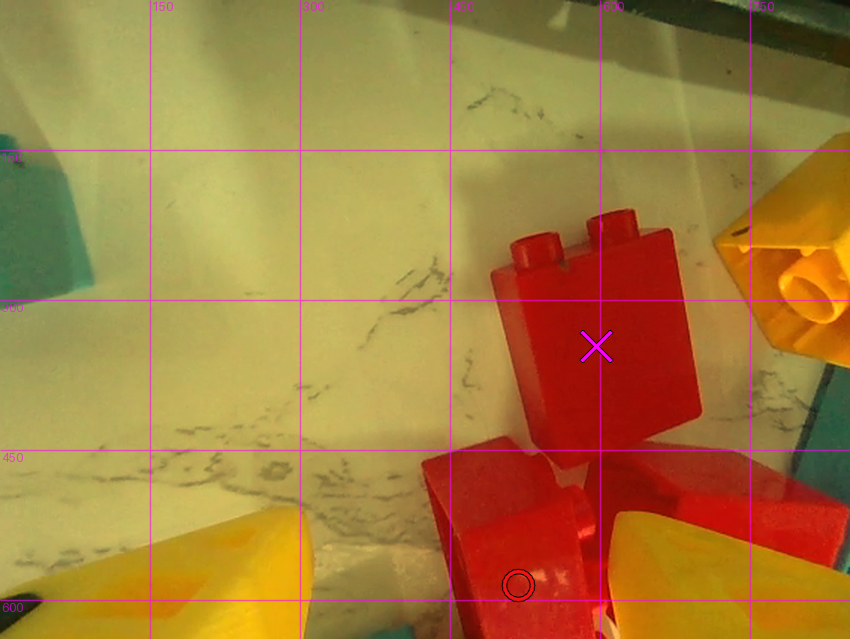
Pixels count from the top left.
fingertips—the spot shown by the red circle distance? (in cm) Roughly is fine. about 1 cm
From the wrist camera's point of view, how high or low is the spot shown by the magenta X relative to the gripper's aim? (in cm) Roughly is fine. up: 2 cm
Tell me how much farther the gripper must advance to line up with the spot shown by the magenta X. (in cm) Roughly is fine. about 3 cm
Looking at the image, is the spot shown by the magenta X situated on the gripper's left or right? right
